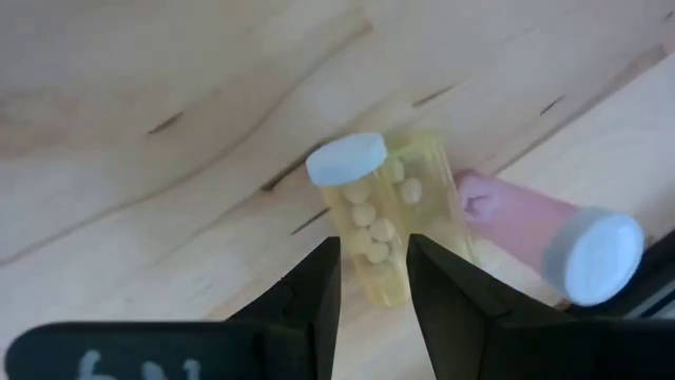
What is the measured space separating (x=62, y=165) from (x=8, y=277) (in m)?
0.04

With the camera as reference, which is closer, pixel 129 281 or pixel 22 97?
pixel 22 97

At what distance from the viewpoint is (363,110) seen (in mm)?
127

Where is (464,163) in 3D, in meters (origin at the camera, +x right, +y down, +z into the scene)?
(0.051, -0.012, 0.146)

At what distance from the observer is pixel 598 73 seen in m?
0.15

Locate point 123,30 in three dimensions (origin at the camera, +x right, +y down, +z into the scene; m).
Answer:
(-0.065, -0.048, 0.101)

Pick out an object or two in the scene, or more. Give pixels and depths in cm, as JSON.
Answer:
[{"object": "pink bottle", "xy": [548, 234], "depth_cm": 9.7}, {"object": "yellow bottle", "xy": [381, 228], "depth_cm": 13.0}]

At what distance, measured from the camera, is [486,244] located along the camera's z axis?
0.529 ft

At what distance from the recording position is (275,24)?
11.1 centimetres

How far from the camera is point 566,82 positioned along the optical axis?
0.15 meters

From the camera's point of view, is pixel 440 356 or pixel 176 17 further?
pixel 176 17

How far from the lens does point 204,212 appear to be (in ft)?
0.40

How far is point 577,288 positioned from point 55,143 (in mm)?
157

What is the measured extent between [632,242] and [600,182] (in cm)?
9.7

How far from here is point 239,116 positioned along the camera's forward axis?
4.58 inches

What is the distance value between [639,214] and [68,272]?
26.5cm

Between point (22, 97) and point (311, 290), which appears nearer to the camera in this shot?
point (311, 290)

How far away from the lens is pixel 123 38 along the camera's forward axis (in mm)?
101
